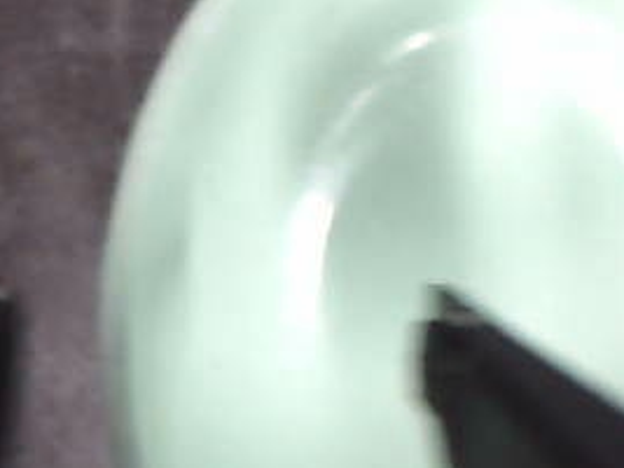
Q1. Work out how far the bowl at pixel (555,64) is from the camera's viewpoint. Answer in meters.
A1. 0.193m

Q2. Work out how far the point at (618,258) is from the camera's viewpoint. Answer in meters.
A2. 0.199m

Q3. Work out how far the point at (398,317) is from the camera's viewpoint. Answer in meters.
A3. 0.194m

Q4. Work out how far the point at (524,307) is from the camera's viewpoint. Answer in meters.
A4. 0.199m

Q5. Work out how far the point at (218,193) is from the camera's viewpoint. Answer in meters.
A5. 0.172m

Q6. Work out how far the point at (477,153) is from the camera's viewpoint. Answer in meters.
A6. 0.195m

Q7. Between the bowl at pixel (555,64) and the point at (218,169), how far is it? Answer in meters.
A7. 0.066m

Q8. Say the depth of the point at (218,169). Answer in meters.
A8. 0.168m

